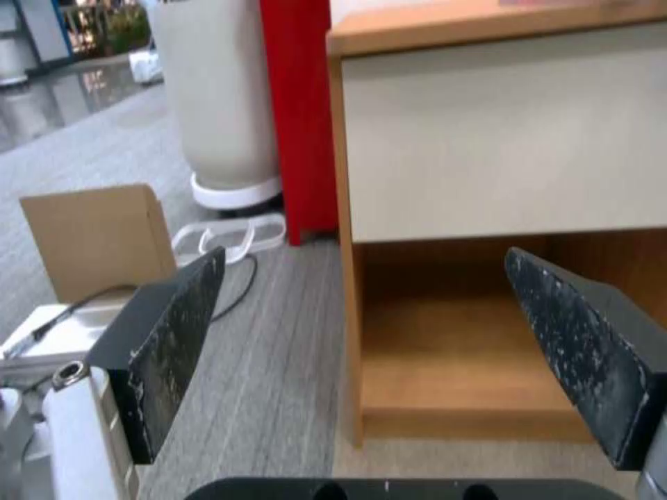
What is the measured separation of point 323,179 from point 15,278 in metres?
0.928

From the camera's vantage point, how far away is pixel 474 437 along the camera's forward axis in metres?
0.497

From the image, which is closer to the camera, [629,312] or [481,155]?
[629,312]

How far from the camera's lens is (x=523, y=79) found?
0.297m

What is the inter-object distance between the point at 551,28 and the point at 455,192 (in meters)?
0.128

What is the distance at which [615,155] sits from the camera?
0.316 meters

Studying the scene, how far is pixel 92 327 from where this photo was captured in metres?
0.712

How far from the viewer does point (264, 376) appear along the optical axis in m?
0.636

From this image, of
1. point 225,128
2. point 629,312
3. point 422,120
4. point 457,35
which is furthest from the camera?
point 225,128

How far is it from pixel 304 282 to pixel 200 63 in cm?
49.7

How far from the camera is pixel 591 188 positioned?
331 millimetres

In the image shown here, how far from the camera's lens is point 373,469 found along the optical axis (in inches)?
19.45

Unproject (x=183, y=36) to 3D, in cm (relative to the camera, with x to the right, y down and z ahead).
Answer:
(-37.3, -39.8, 83.6)

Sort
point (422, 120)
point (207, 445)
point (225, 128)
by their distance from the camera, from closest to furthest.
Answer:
point (422, 120), point (207, 445), point (225, 128)

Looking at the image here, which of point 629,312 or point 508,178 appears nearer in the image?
point 629,312

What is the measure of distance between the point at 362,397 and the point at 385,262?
0.935ft

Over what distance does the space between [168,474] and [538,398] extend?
0.545 m

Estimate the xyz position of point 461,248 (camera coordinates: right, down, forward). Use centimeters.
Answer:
(26.7, -0.3, 71.1)

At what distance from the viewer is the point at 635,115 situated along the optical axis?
301mm

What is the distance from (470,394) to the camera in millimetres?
483

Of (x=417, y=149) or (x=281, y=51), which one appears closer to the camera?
(x=417, y=149)

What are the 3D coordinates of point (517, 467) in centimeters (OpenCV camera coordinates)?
(25.7, 22.9, 47.4)

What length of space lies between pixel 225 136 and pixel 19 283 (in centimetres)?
67.1
